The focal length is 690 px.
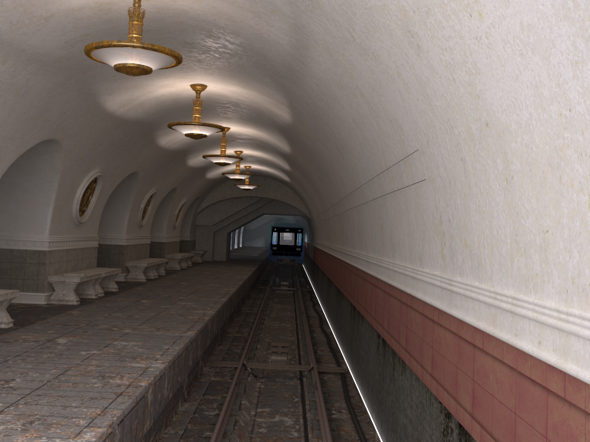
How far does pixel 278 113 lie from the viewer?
12412 mm

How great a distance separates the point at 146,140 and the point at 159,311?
4.73m

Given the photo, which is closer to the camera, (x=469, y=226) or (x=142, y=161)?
(x=469, y=226)

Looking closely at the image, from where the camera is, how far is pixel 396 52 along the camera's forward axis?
15.5ft

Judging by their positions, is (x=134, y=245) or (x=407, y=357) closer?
(x=407, y=357)

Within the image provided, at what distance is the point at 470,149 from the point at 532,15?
1.41 m

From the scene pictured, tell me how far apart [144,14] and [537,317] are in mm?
5407

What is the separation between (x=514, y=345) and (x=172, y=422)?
6437mm

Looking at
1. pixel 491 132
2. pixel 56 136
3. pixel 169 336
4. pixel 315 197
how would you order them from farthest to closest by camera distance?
pixel 315 197
pixel 56 136
pixel 169 336
pixel 491 132

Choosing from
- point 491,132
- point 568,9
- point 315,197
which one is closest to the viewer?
point 568,9

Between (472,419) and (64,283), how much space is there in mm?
9878

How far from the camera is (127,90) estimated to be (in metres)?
11.3

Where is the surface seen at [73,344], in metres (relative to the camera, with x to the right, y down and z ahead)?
(-2.74, 1.52, 8.48)

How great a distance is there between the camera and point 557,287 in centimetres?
299

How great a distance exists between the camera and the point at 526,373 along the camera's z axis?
3.39m

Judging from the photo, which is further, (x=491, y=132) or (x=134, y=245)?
(x=134, y=245)

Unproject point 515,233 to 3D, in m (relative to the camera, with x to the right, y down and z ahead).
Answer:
(1.11, 0.06, 3.50)

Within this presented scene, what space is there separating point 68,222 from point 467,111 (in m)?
11.2

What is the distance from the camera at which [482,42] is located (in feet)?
10.7

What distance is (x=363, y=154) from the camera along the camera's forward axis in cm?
830

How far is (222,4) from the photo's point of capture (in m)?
7.19

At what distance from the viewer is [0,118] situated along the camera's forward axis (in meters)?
8.96

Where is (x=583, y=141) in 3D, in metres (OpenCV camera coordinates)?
(1.08, -0.30, 2.58)
